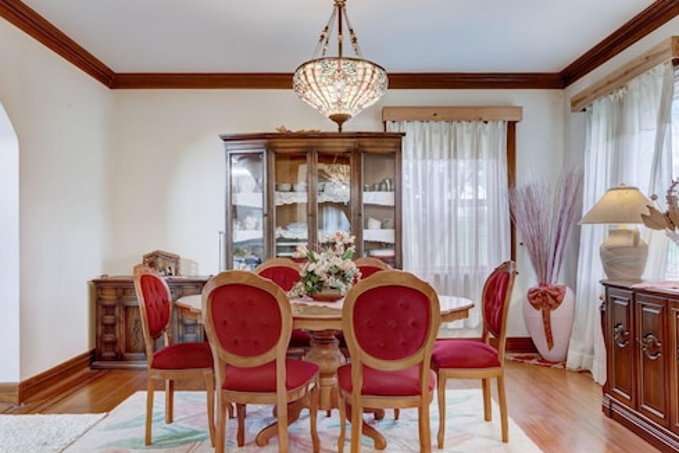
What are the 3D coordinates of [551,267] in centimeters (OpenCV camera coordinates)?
(193, 38, 425)

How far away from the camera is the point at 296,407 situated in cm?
255

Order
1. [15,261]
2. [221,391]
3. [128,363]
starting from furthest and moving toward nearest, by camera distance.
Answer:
[128,363], [15,261], [221,391]

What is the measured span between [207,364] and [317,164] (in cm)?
230

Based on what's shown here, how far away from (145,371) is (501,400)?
302cm

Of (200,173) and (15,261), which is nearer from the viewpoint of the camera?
(15,261)

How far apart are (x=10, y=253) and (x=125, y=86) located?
2.09 m

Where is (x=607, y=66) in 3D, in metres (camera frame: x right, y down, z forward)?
(2.25, -1.34, 4.01)

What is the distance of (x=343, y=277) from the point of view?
100 inches

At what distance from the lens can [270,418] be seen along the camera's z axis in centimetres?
286

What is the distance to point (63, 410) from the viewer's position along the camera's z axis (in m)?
3.06

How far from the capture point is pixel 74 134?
3.95m

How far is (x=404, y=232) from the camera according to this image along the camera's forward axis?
14.8ft

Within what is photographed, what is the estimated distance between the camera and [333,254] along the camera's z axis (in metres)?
2.57

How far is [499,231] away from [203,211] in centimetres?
289

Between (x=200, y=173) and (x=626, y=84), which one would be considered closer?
(x=626, y=84)

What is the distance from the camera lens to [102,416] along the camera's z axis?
2934mm

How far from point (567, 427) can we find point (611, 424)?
0.96ft

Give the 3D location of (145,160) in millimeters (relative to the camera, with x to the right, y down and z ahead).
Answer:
(-1915, -645, 4632)

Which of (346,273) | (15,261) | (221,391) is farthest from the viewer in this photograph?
(15,261)

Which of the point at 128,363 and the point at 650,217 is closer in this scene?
the point at 650,217

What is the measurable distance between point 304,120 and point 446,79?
143 centimetres

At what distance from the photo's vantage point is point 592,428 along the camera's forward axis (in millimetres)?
2742
